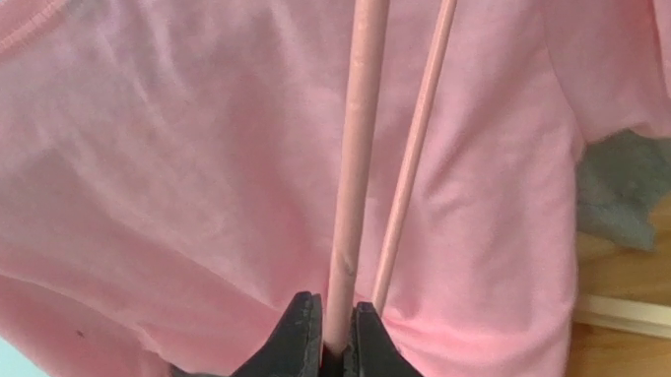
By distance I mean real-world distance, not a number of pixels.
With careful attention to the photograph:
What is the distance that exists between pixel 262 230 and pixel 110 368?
6.57 inches

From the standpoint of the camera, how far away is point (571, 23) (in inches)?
11.02

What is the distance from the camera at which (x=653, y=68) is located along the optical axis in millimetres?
303

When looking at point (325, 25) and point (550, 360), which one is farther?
point (550, 360)

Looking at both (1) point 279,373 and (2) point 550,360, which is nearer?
(1) point 279,373

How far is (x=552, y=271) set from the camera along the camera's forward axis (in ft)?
1.161

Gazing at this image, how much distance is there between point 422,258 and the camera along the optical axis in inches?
15.31

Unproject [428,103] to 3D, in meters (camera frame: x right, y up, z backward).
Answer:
(0.043, 0.038, -0.296)

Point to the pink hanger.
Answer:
(369, 81)

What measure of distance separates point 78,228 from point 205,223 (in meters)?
0.073

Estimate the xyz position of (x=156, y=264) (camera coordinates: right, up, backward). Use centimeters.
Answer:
(-11.5, -4.9, -40.4)

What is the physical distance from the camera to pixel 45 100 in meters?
0.293

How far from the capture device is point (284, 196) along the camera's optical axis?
37.0 centimetres

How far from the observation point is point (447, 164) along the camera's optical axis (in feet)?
1.056

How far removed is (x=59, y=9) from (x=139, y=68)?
0.128 ft

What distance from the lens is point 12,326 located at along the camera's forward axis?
39.3 cm

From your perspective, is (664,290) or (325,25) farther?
(664,290)

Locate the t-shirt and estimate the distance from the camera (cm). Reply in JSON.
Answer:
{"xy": [163, 140], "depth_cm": 31.6}

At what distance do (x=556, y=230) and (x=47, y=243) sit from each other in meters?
0.287
